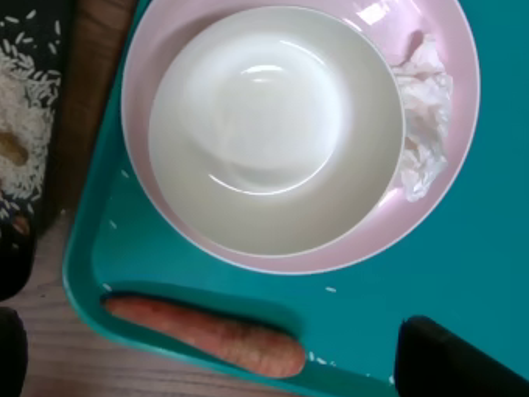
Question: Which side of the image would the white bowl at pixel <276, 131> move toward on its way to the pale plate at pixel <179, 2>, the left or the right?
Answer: left

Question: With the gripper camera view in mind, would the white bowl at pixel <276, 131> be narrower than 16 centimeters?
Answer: yes

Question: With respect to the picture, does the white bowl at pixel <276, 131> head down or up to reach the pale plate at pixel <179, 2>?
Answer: up

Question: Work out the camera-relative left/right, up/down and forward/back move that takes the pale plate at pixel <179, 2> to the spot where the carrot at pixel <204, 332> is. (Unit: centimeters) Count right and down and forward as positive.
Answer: (1.2, 17.9, 4.3)

